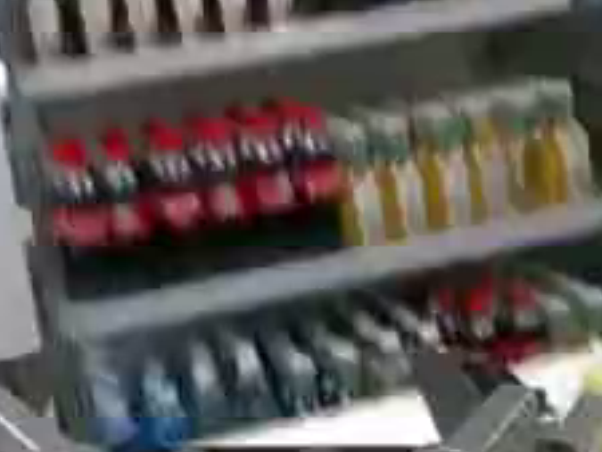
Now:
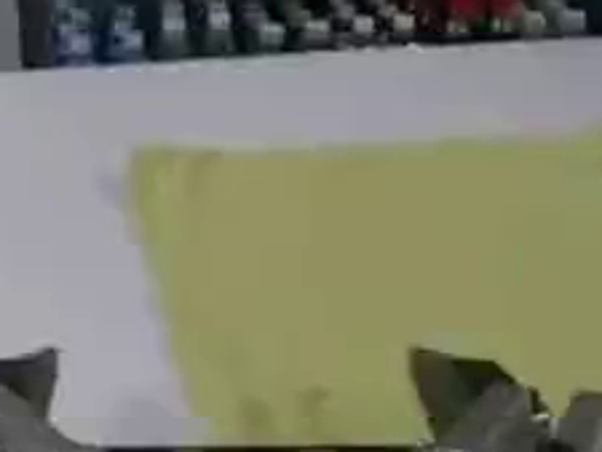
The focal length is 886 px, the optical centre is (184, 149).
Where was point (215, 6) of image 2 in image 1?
[242, 345]
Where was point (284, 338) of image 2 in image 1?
out of view
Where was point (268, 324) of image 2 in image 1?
out of view
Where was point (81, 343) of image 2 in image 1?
out of view
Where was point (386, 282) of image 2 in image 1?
out of view
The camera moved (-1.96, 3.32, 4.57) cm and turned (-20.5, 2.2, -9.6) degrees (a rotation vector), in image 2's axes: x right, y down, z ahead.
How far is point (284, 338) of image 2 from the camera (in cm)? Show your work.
In image 1: out of view, so can't triangulate
Estimated depth ~ 31.5 cm
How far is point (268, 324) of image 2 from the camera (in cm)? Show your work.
In image 1: out of view, so can't triangulate
Estimated depth ~ 32.3 cm
